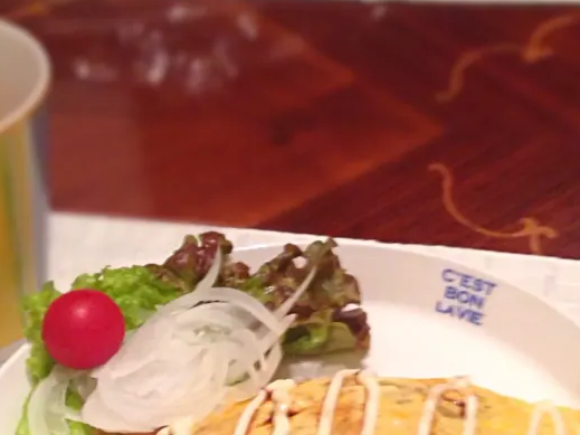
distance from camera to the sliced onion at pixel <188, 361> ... 20in
